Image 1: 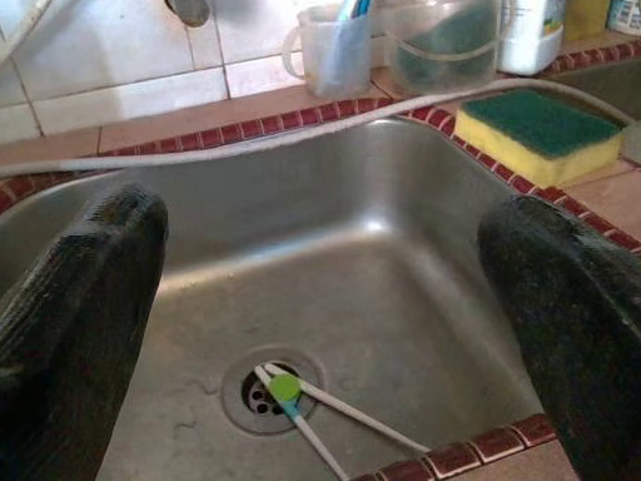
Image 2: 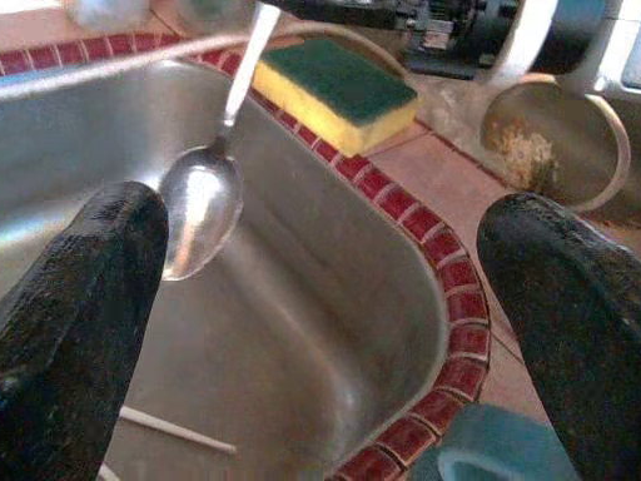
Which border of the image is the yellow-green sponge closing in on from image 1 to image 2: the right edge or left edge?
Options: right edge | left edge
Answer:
left edge
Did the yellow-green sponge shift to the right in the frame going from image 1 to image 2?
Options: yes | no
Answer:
no
